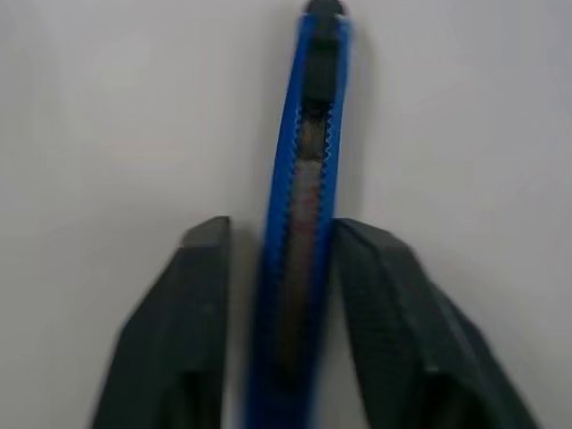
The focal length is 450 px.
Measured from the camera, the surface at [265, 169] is 4 in away.
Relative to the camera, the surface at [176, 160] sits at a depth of 4 in.
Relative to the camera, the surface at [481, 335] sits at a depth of 3 in.
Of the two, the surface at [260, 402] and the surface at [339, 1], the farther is the surface at [339, 1].
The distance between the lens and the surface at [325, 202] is 4 in.
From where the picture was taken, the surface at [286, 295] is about 4 in away.
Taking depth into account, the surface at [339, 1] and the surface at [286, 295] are 3 in apart.
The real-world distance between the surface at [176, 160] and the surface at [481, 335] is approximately 3 in.
